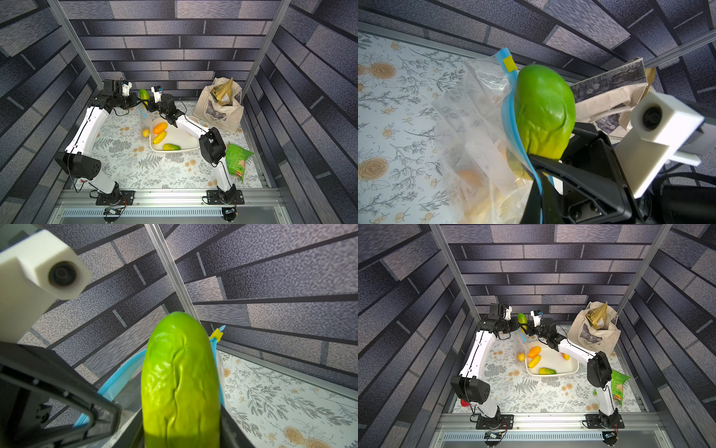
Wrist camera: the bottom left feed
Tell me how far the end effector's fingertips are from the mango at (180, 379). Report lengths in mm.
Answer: 41 millimetres
